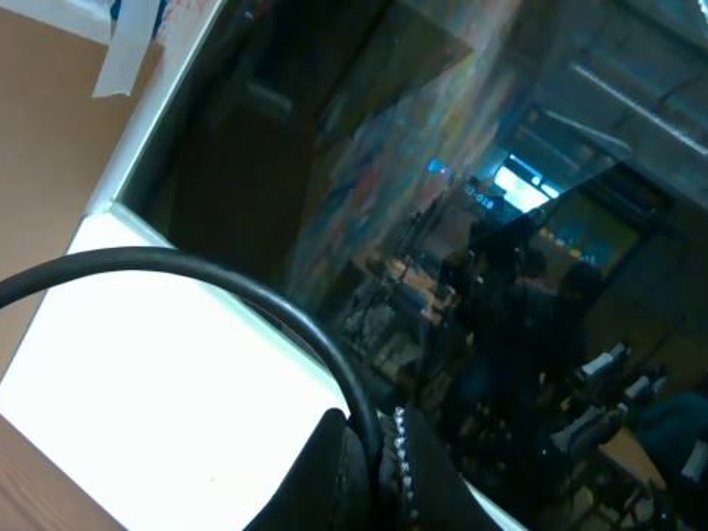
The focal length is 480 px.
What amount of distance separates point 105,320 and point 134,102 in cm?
30.7

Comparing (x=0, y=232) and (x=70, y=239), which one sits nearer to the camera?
(x=0, y=232)

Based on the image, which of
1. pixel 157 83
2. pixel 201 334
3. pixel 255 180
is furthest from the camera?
pixel 255 180

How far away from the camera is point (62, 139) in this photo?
0.546 metres

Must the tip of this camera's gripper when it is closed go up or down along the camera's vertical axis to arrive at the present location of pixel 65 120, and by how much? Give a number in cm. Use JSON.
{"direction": "up", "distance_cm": 19.2}

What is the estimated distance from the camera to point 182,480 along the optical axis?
2.280 ft

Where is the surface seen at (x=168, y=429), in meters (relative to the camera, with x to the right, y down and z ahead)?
(-0.263, 0.234, 0.691)

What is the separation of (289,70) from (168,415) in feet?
1.713

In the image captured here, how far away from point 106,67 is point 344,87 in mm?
305

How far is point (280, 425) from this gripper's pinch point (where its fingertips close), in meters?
0.590

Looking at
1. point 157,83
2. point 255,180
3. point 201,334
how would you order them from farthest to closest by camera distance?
point 255,180
point 201,334
point 157,83

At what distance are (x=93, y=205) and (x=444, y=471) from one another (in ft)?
2.307

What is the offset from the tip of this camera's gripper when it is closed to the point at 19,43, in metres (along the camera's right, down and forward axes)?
(-0.304, -0.234, 0.347)

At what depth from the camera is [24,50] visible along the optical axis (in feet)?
1.474

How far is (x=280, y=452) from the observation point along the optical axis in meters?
0.652

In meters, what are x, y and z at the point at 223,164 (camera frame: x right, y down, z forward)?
(-0.191, -0.148, 0.711)

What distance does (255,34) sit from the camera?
69.1 cm

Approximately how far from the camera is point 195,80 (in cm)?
66.1

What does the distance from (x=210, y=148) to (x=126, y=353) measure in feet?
1.043

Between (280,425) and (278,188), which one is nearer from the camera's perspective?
(280,425)

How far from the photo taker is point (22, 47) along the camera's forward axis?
44.6 cm

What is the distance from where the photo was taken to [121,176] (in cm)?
66.9

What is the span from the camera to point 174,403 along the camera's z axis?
683 mm

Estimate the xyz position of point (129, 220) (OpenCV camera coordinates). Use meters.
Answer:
(-0.316, -0.063, 0.686)

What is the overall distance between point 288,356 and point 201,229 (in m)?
0.233
